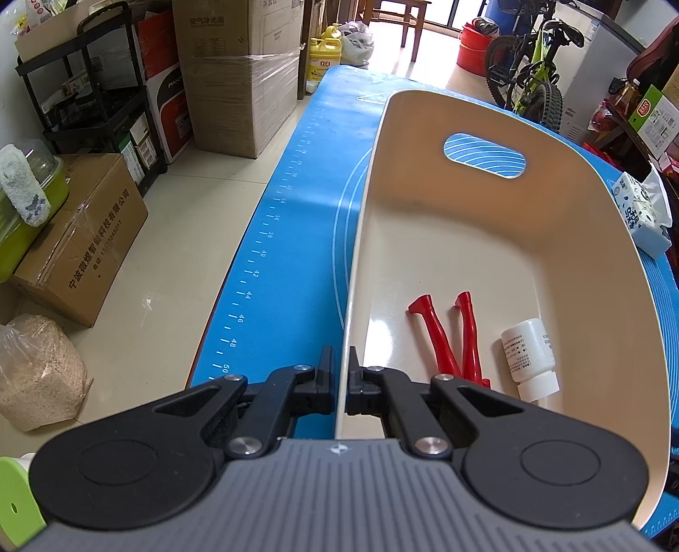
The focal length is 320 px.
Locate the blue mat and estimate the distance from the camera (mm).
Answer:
(293,221), 274 mm

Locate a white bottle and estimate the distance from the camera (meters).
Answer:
(530,356), 0.198 meters

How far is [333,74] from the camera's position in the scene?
1.425ft

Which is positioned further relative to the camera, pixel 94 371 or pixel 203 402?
pixel 94 371

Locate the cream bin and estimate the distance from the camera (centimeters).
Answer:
(424, 237), 27.6 centimeters

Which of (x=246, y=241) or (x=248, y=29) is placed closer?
(x=246, y=241)

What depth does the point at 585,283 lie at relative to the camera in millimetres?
205

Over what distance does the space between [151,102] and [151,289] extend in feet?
1.780

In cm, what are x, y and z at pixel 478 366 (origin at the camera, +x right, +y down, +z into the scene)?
(9.8, 6.3, 20.4)

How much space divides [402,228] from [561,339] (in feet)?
0.573

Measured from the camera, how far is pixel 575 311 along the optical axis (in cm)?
21.1

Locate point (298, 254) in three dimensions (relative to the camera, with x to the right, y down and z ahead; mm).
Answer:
(-35, -19, 257)

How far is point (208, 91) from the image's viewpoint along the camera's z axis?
75.4 cm

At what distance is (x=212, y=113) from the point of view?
82.3cm

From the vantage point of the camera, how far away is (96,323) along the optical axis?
621 mm

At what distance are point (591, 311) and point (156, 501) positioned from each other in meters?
0.278

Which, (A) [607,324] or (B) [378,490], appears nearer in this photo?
(B) [378,490]

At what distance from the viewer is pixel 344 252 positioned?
263 millimetres

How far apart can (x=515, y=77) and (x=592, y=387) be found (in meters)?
1.073

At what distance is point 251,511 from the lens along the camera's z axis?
0.039m
